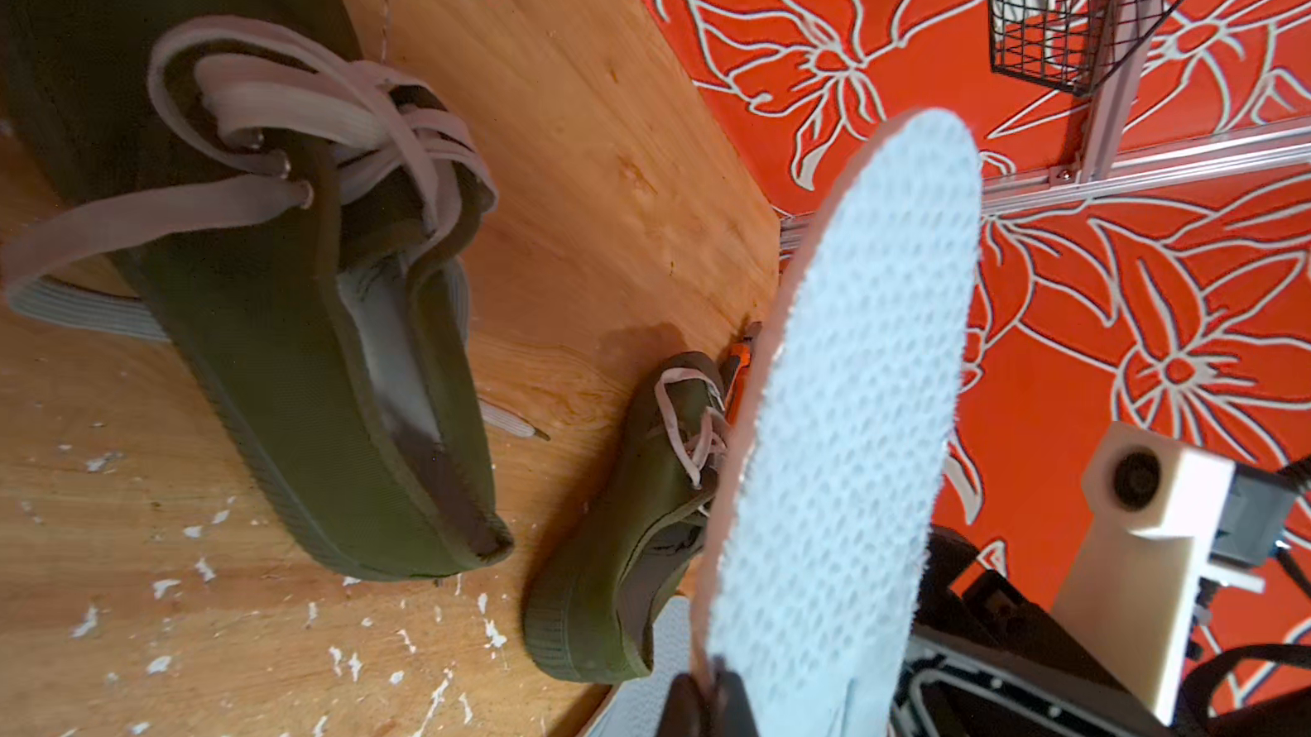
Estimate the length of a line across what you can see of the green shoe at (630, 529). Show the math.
Actual size ≈ 24.5 cm
Opposite edges: (569, 680), (702, 354)
Size in the image = sqrt((702 - 569)^2 + (680 - 354)^2) = 352 px
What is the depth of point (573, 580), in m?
0.312
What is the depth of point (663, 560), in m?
0.351
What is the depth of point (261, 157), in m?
0.159
